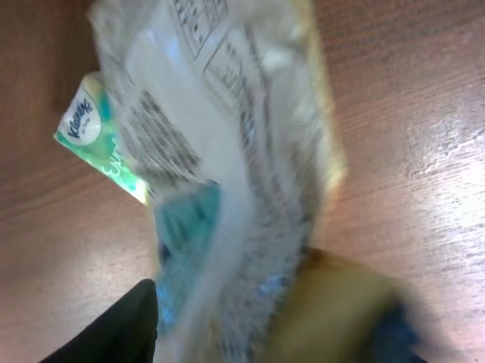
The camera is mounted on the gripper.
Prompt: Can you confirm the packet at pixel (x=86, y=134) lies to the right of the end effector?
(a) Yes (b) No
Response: (b)

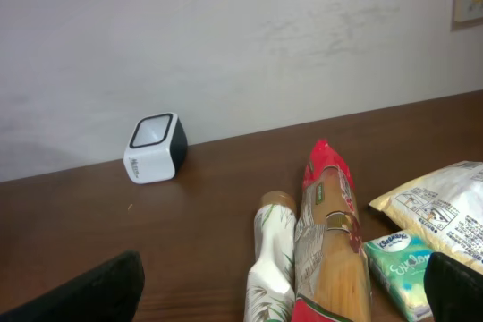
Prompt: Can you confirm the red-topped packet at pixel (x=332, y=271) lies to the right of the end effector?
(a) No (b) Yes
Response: (b)

